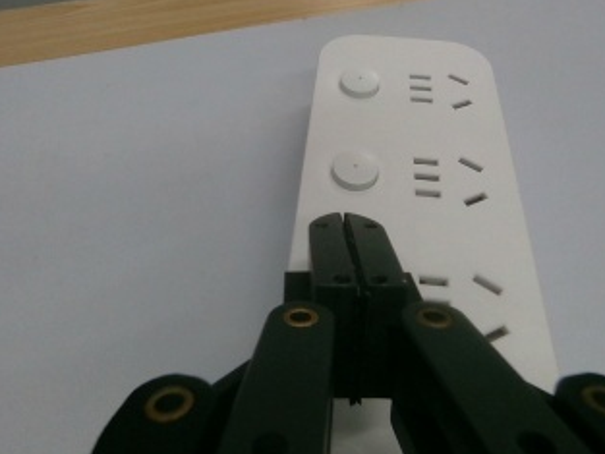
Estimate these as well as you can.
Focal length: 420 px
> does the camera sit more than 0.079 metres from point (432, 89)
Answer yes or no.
Yes.
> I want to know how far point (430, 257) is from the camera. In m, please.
Approx. 0.116 metres.
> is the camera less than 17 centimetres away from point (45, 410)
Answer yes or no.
Yes.
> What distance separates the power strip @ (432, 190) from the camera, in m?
Approx. 0.129 metres.
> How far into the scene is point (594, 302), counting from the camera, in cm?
Approx. 14.3 centimetres.
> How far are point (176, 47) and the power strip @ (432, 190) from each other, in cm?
Approx. 16.0 centimetres.
